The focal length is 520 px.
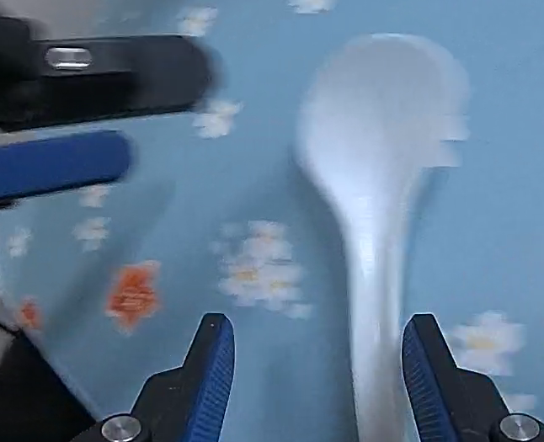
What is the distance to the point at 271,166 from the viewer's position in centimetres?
17.1

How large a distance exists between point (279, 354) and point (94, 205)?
0.377 ft

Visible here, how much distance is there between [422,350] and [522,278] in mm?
39

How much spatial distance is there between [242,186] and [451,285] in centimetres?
7.9

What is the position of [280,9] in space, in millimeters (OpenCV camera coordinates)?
(3, -83, 193)

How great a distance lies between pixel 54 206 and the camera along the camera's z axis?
238mm

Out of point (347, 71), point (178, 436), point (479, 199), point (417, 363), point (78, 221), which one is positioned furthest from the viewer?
point (78, 221)

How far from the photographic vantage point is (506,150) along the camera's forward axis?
0.128 m

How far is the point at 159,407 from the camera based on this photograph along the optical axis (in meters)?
0.082

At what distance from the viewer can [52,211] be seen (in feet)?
0.780

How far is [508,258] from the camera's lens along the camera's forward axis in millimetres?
121

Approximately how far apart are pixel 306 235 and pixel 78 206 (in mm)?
121

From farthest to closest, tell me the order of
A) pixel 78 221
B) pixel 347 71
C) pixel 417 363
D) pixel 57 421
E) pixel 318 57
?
pixel 78 221, pixel 57 421, pixel 318 57, pixel 347 71, pixel 417 363

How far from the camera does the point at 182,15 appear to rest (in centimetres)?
22.9

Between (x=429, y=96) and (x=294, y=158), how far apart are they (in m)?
0.048

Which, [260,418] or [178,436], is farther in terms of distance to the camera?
[260,418]

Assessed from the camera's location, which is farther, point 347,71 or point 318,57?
point 318,57

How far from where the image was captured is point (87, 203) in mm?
223

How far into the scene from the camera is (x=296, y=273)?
0.503ft

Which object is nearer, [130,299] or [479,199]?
[479,199]

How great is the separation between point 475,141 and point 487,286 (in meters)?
0.041

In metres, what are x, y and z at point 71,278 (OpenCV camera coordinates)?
(-0.088, 0.025, 0.214)

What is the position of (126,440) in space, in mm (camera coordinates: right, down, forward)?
(-23, 34, 73)
